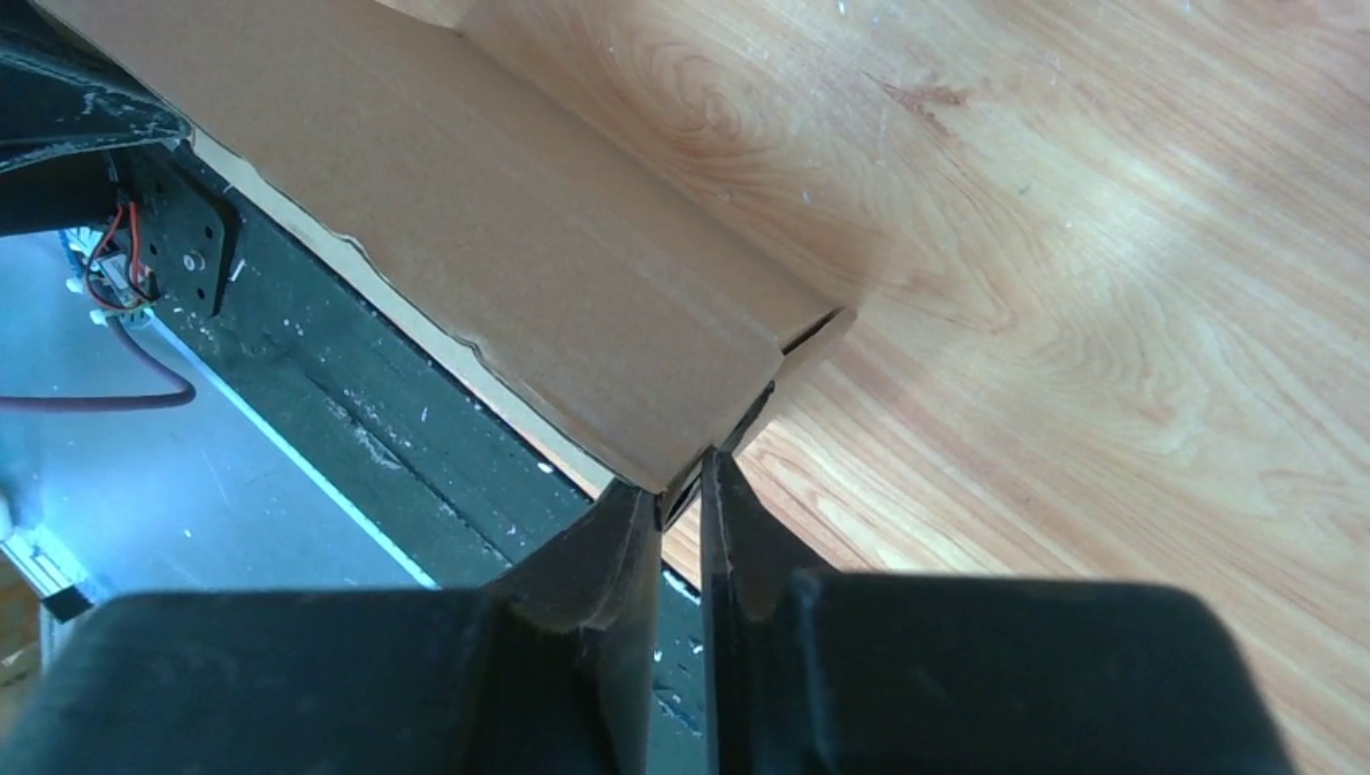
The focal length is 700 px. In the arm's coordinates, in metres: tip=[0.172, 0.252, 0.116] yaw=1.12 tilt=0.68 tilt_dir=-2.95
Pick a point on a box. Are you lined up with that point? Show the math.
Box: pixel (516, 241)
Spot straight below the gripper: (799, 340)
Error right in the image ≈ -0.041 m
Error up in the image ≈ 0.045 m
Image right, in the arm's axes = (cos(yaw), sin(yaw)) = (cos(1.12), sin(1.12)) = (0.436, 0.900)
Image up, in the arm's axes = (-sin(yaw), cos(yaw)) = (-0.900, 0.436)
Move = error right × image right + error up × image up = -0.041 × (0.436, 0.900) + 0.045 × (-0.900, 0.436) = (-0.058, -0.017) m
Goal = tip + move = (0.172, 0.252) + (-0.058, -0.017) = (0.114, 0.235) m
Length of the move = √((-0.058)² + (-0.017)²) = 0.060 m
Lined up (within 0.02 m)? 0.060 ≥ 0.02, so no
